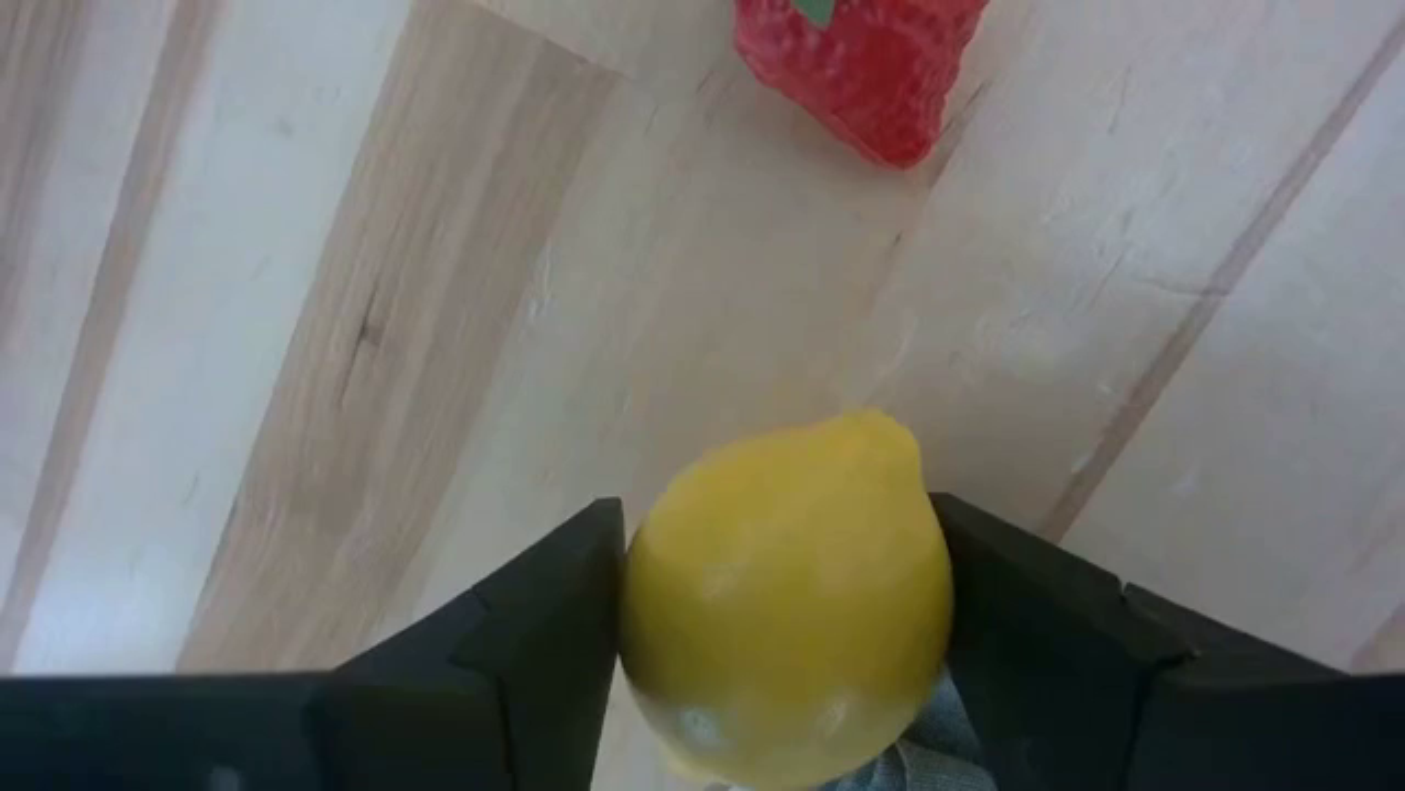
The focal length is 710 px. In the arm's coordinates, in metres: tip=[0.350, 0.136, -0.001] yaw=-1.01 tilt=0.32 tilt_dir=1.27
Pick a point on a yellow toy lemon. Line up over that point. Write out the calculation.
Yellow toy lemon: at (787, 594)
Spot straight below the gripper: (774, 519)
Offset right in the picture: about 0.004 m
Offset up in the picture: about 0.000 m
Picture right, in the arm's axes = (cos(yaw), sin(yaw)) = (cos(-1.01), sin(-1.01)) = (0.532, -0.847)
Picture up, in the arm's axes = (-sin(yaw), cos(yaw)) = (0.847, 0.532)
Move = offset right * picture right + offset up * picture up = 0.004 * (0.532, -0.847) + 0.000 * (0.847, 0.532) = (0.002, -0.003) m
New position = tip + move = (0.350, 0.136) + (0.002, -0.003) = (0.352, 0.133) m
Length of the move = sqrt(0.002^2 + (-0.003)^2) = 0.004 m
Already lined up (within 0.02 m)? 0.004 < 0.02, so yes
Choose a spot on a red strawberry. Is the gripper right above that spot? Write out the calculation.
Red strawberry: at (861, 67)
Spot straight below the gripper: (774, 519)
Offset right in the picture: about 0.012 m
Offset up in the picture: about 0.062 m
Picture right, in the arm's axes = (cos(yaw), sin(yaw)) = (cos(-1.01), sin(-1.01)) = (0.532, -0.847)
Picture up, in the arm's axes = (-sin(yaw), cos(yaw)) = (0.847, 0.532)
Move = offset right * picture right + offset up * picture up = 0.012 * (0.532, -0.847) + 0.062 * (0.847, 0.532) = (0.059, 0.023) m
New position = tip + move = (0.350, 0.136) + (0.059, 0.023) = (0.409, 0.159) m
Length of the move = sqrt(0.059^2 + 0.023^2) = 0.063 m
Lined up (within 0.02 m)? 0.063 >= 0.02, so no
